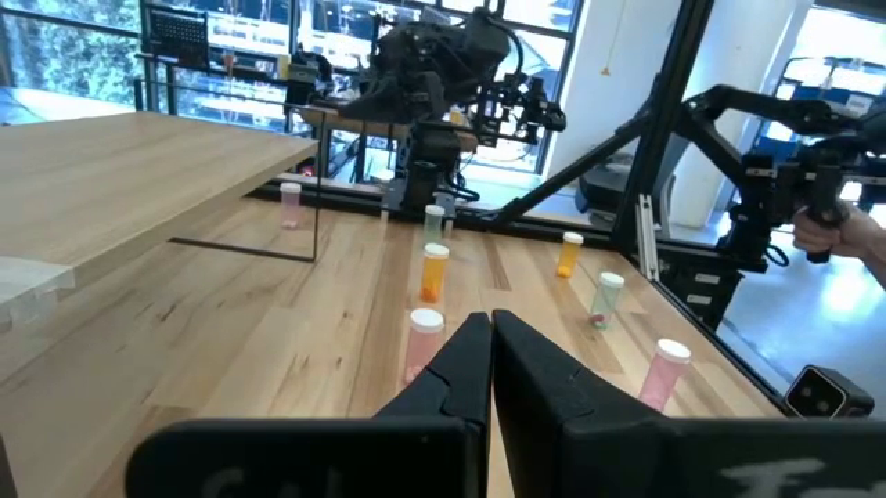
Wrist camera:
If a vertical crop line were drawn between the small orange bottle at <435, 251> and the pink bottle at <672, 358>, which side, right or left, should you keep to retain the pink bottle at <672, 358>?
Right

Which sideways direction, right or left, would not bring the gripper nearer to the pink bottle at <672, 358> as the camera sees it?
Left

